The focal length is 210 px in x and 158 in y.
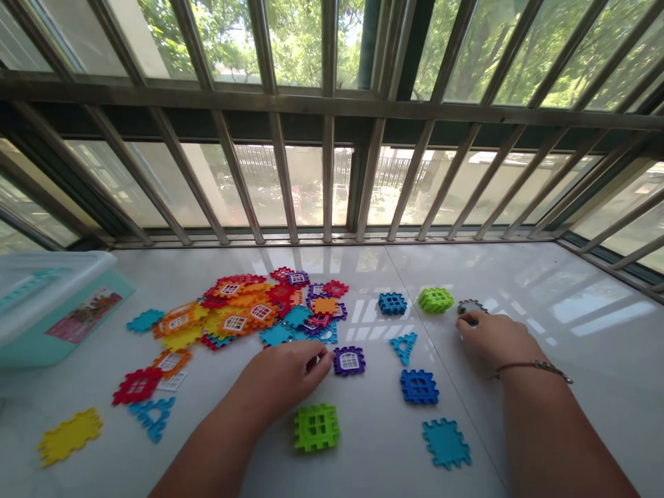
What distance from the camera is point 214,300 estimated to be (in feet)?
1.467

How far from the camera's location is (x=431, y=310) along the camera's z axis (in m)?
0.435

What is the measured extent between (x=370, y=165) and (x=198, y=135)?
521 millimetres

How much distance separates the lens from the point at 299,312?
433 millimetres

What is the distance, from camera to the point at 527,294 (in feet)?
2.858

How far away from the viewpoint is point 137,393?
0.326 m

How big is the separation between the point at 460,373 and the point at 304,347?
27.6 cm

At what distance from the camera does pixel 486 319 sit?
34.5 cm

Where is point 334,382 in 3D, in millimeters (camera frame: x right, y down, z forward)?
(5, 281, 335)

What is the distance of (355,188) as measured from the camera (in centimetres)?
58.0

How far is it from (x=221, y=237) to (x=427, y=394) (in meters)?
0.642

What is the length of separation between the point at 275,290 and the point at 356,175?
0.426 meters

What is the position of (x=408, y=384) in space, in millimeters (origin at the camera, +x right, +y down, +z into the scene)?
(120, 277, 319)

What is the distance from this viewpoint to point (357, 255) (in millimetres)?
882

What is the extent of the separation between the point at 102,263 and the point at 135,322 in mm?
158

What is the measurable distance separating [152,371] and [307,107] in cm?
63.5

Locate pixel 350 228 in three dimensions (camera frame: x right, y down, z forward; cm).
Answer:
(6.3, -8.9, 68.8)

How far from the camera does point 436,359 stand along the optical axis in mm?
359
